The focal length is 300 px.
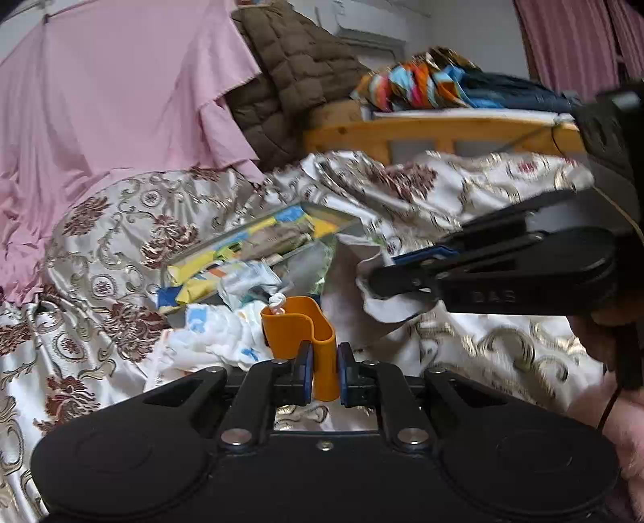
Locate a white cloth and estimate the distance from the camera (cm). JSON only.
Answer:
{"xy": [386, 305], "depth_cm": 19.6}

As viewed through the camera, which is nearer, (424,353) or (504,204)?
(424,353)

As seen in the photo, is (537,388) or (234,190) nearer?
(537,388)

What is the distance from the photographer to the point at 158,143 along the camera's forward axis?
89.9 centimetres

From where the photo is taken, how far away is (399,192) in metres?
0.51

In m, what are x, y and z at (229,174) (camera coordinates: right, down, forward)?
(-0.272, -0.291, 0.782)

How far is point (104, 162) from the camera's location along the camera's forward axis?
2.522ft

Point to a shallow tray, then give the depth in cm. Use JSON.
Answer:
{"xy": [322, 213], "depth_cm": 60.0}

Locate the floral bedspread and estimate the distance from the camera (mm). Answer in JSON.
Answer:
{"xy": [120, 225], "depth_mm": 568}

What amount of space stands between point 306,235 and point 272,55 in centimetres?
65.9

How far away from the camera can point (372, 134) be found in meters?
0.70

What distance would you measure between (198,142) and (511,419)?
1124 mm

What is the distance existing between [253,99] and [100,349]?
0.84 meters

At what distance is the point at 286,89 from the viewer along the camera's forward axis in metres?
0.75

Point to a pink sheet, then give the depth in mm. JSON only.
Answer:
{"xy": [120, 100], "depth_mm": 758}

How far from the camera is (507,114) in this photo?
1.512 ft

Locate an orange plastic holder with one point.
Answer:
[300,326]

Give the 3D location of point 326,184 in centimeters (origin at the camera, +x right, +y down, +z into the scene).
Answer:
(0.0, -21.3, 66.7)

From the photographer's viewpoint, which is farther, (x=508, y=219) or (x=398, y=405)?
(x=508, y=219)

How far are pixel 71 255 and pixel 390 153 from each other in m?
0.81

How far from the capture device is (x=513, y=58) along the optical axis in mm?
1693

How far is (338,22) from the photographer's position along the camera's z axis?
120.2 cm
